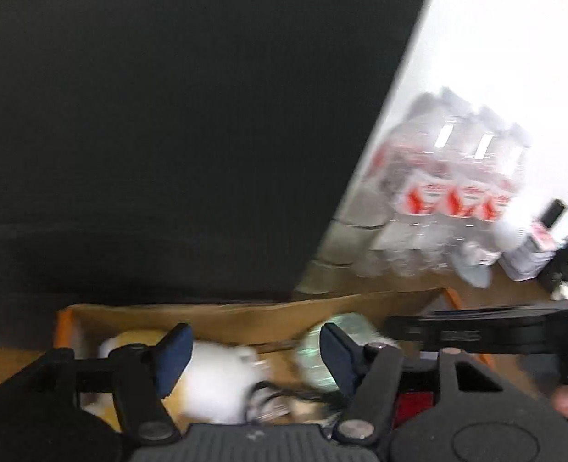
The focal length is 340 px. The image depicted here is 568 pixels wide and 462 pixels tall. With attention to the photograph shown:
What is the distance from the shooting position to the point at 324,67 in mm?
139

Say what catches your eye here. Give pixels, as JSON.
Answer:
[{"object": "water bottles", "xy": [456, 199]}]

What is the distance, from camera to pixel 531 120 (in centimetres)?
34.6

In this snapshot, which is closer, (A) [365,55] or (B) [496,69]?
(A) [365,55]

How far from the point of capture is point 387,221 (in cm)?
33.4

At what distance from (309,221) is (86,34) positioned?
0.506 ft

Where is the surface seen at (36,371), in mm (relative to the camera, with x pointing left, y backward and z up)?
(66, -68, -37)

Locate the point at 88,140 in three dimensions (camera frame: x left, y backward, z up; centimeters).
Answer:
(9.0, -13.6, 4.3)

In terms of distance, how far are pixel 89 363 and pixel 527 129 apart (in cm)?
50.2

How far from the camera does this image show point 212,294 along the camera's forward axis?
0.232 metres

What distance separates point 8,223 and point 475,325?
28.1 centimetres

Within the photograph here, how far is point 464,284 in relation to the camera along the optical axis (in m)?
0.442

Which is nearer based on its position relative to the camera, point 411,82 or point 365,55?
point 365,55

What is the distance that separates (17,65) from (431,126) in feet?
1.032

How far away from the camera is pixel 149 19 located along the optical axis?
11.1 centimetres

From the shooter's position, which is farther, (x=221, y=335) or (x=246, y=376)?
(x=221, y=335)

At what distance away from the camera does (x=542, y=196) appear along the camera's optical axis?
0.487 metres

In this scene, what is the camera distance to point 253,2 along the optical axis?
116 mm
